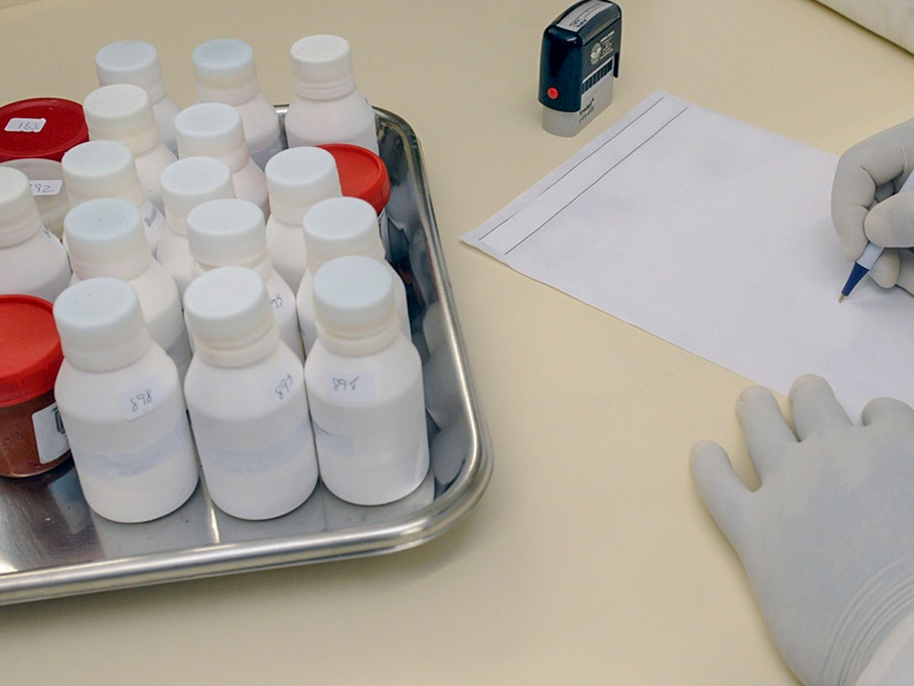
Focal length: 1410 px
open gripper how much for the white plastic bottle near <248, 399>? Give it in inches.
1.7 inches.
What's the physical length of the white plastic bottle near <248, 399>? Give it in inches.
3.7 inches.
Determine the physical width of the white bottle cap near <100, 324>. Give it in inches.
1.4 inches.
Camera-to-white plastic bottle near <248, 399> range? Give it in inches.
20.8 inches.
How far apart, point to point, are the red lid specimen jar near <2, 381> and the white bottle cap near <100, 324>? Give it in inches.
2.4 inches.
How far back from the lens is the red lid specimen jar near <2, 381>? Give it in inches.
21.6 inches.
